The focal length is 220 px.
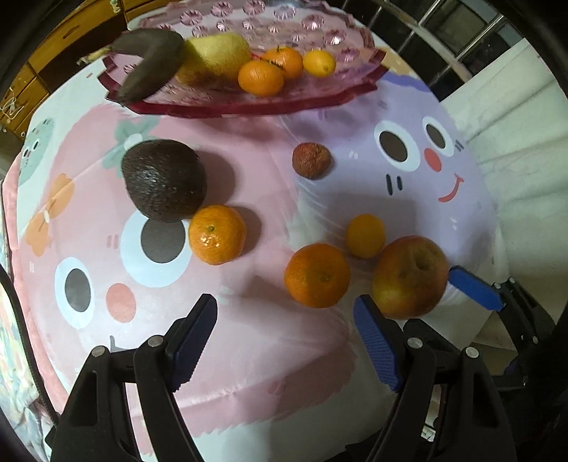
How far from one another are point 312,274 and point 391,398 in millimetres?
180

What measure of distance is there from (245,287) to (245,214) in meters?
0.06

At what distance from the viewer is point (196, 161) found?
13.1 cm

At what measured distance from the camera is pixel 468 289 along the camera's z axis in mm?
128

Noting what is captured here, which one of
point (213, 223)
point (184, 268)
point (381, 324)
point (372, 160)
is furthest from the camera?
point (372, 160)

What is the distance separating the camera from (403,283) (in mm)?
130

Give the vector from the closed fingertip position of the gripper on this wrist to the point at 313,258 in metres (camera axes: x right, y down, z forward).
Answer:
(0.020, -0.024, 0.008)

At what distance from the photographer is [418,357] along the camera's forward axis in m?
0.06

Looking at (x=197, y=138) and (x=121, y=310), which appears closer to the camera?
(x=121, y=310)

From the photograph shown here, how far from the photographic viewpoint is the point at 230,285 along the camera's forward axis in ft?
0.52

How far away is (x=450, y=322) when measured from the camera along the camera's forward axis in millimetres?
190

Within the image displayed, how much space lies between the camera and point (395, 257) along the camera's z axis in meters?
0.14

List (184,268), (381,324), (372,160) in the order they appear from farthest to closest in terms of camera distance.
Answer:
(372,160)
(184,268)
(381,324)

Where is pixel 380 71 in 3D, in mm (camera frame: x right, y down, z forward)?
(83, -144, 130)

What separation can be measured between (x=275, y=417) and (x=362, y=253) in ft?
0.54

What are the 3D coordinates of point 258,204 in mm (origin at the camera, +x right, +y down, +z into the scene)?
(-19, -29, 170)

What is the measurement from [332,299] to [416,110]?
28.4 centimetres

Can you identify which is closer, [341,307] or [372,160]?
[341,307]

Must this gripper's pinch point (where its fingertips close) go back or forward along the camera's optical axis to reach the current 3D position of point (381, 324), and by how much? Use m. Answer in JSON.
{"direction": "back", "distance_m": 0.046}

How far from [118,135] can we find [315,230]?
219 millimetres

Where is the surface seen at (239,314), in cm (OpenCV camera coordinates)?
(-3.3, 5.5, 15.7)

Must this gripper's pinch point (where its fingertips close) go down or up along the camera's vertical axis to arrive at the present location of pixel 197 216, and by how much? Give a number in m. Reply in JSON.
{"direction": "up", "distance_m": 0.051}

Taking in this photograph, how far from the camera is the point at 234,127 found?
17.6cm

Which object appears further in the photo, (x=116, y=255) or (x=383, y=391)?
(x=383, y=391)

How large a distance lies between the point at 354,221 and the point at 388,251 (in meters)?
0.04

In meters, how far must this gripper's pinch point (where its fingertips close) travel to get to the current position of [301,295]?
0.01

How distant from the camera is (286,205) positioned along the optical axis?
0.570 feet
